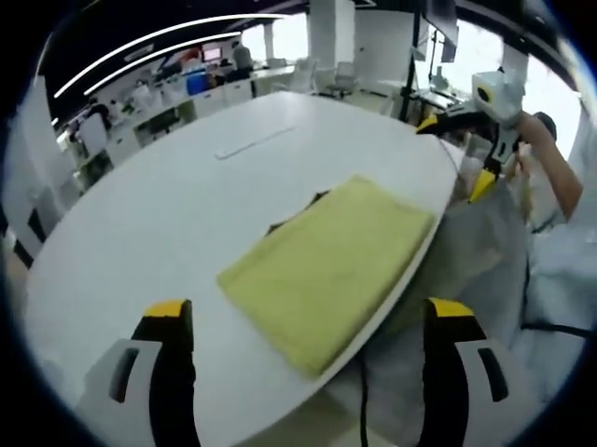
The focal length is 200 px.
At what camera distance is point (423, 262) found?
29.9cm

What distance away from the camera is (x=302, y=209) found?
0.39 metres

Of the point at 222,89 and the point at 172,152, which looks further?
the point at 222,89

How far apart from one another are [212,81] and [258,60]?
3217 millimetres

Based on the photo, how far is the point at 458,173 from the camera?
48.4 cm

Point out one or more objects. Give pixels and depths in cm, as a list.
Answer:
- white table (168,205): 41.5 cm

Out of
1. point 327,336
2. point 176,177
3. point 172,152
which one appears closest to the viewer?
point 327,336

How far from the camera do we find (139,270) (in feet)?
0.94

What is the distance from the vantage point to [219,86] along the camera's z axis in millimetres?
1857

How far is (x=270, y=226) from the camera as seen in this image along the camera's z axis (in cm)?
35.8

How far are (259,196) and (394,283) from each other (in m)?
0.31

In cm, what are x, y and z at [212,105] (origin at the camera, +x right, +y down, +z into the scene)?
(-113.4, -137.0, 191.7)

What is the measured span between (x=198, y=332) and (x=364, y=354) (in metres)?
0.24

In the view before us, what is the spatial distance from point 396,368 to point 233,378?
21.7 centimetres

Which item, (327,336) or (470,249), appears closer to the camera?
(327,336)

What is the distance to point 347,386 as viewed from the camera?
0.18 metres

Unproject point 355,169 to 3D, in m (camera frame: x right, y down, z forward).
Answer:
(0.126, -0.126, 0.480)

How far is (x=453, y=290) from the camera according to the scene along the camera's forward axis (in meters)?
0.25
